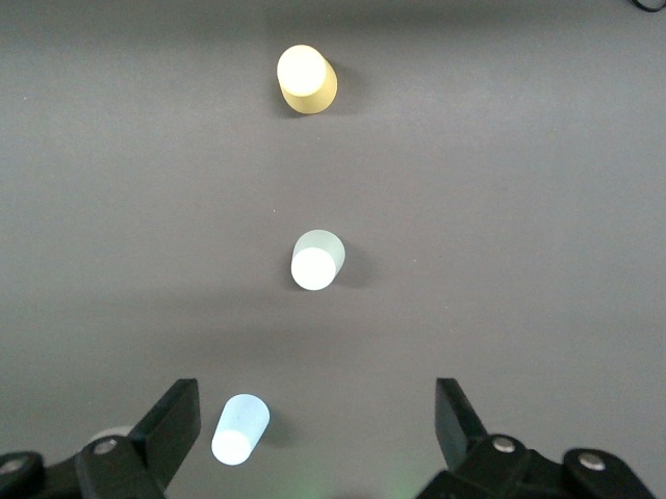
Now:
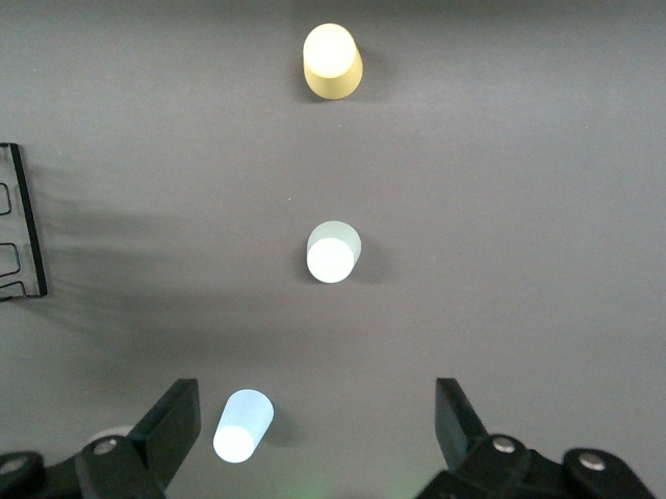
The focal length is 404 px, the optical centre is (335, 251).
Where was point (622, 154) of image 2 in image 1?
[591, 154]
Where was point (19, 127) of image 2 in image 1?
[12, 152]
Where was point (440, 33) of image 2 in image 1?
[410, 46]
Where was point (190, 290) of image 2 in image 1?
[184, 302]
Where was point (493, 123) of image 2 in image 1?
[465, 129]
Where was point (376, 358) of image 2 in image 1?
[364, 359]
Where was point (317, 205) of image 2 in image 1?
[301, 215]
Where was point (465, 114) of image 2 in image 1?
[438, 122]
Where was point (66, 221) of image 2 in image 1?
[61, 241]
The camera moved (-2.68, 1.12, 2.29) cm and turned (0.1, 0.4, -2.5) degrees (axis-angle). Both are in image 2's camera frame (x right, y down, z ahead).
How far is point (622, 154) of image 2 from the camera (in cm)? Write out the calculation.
In image 1: (591, 154)
Lens distortion: small
With the camera's turn undone = (591, 154) rotated by (-0.1, -0.4, 2.5) degrees = (591, 166)
Shift in x = 591 − 622 = -31 px
Pixels from centre = 591 − 335 = 256 px
Depth = (focal length × move right − pixels from centre × move ahead) ÷ shift = (404 × (-2.68) − 256 × 2.29) ÷ (-31) = (-1082.72 − 586.24) ÷ (-31) = -1668.96 ÷ (-31) = 53.8 cm
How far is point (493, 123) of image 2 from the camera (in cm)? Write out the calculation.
In image 1: (465, 129)
Lens distortion: small
With the camera's turn undone = (465, 129) rotated by (-0.1, -0.4, 2.5) degrees = (467, 136)
Shift in x = 467 − 493 = -26 px
Pixels from centre = 467 − 335 = 132 px
Depth = (focal length × move right − pixels from centre × move ahead) ÷ shift = (404 × (-2.68) − 132 × 2.29) ÷ (-26) = (-1082.72 − 302.28) ÷ (-26) = -1385 ÷ (-26) = 53.3 cm
